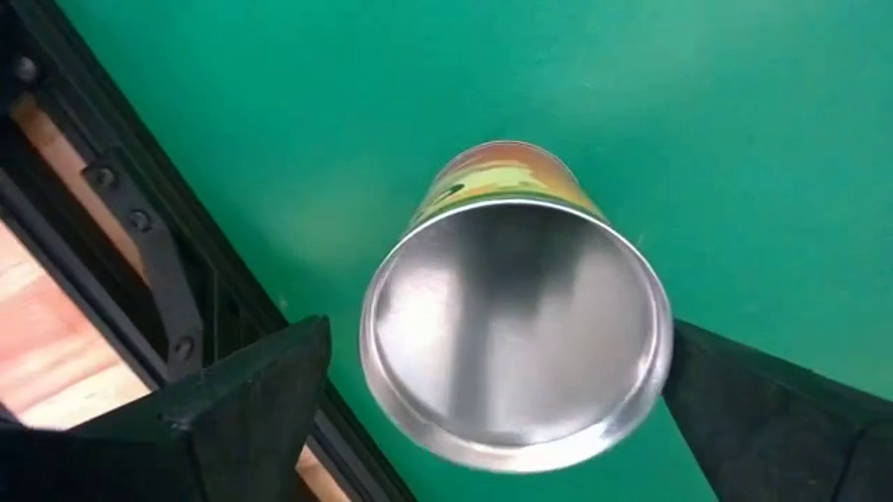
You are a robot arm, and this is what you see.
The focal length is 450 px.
The can @ (x=515, y=335) has a depth from the camera of 9.7 cm.
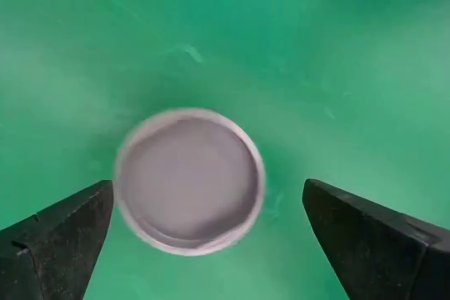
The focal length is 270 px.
The short can has a depth from the camera of 13.7 cm.
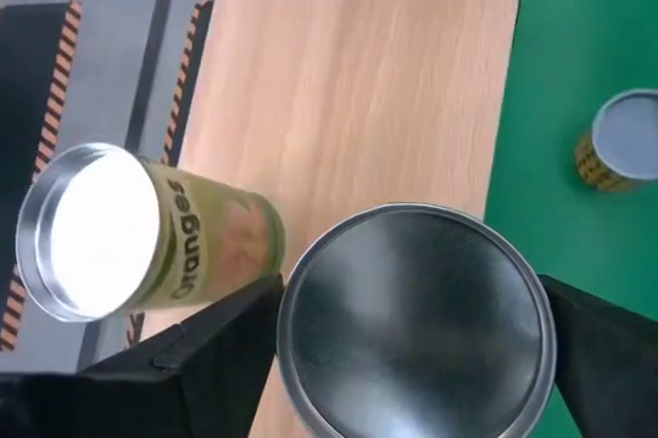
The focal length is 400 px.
The silver-topped can @ (x=416, y=319) has a depth from the camera of 9.6 cm.
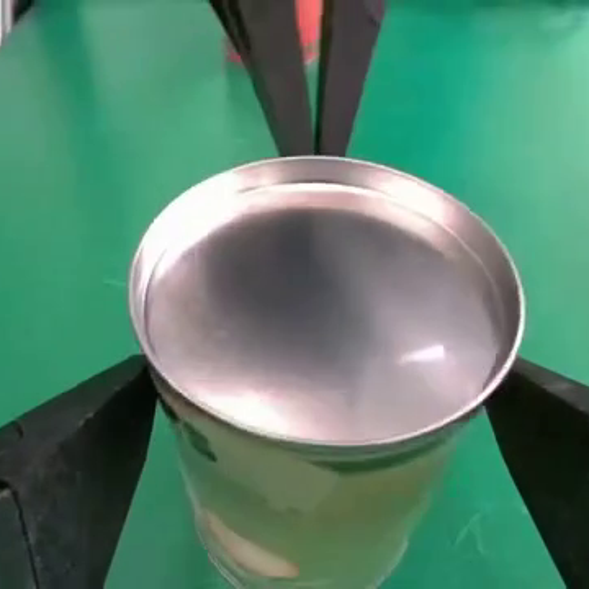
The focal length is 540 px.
The can @ (x=319, y=490) has a depth from the camera of 8.4 cm.
